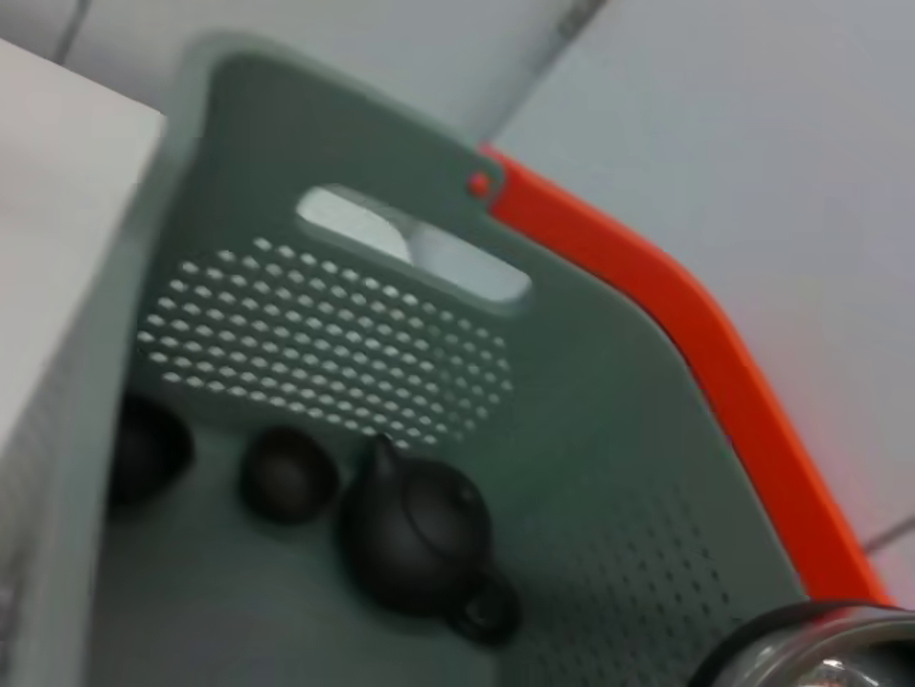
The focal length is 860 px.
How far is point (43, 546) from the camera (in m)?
0.171
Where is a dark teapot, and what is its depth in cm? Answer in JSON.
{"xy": [416, 544], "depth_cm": 38.8}
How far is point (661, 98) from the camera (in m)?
0.511
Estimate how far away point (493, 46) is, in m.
0.573
